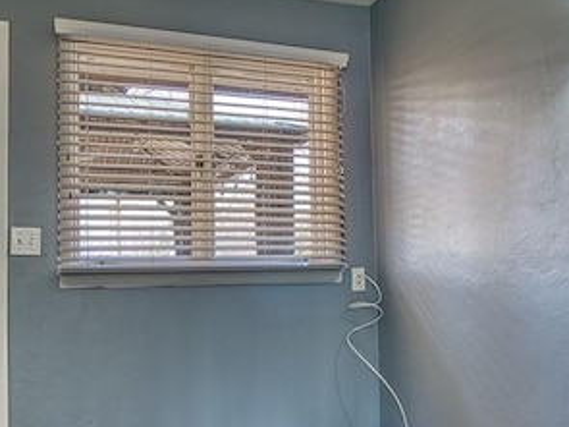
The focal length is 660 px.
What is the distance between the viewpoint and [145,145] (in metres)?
2.86

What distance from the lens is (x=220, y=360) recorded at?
2.90 metres

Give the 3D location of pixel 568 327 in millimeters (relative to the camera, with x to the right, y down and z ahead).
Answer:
(925, 373, 2154)

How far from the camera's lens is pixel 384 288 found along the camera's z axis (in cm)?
315

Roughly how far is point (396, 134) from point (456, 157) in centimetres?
46

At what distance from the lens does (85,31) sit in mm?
2795

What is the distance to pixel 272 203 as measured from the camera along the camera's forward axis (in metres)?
3.07

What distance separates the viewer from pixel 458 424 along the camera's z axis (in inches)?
104

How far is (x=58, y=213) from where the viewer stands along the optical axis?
271 cm

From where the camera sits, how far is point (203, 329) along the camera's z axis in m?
2.88

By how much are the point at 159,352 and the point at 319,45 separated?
1630 millimetres

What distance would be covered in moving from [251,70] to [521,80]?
1231 mm

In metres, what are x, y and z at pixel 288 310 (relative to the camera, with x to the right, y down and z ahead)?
(0.02, 0.45, 3.03)

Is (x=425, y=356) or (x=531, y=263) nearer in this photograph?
(x=531, y=263)

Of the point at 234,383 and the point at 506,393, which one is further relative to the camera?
the point at 234,383

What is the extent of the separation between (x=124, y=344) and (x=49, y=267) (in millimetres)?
444

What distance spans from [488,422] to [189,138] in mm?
1690

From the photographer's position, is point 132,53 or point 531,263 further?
point 132,53

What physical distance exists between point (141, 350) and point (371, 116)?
1562 mm

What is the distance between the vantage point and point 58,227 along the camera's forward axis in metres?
2.70

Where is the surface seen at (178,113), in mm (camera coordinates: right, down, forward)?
(-466, -437, 2934)
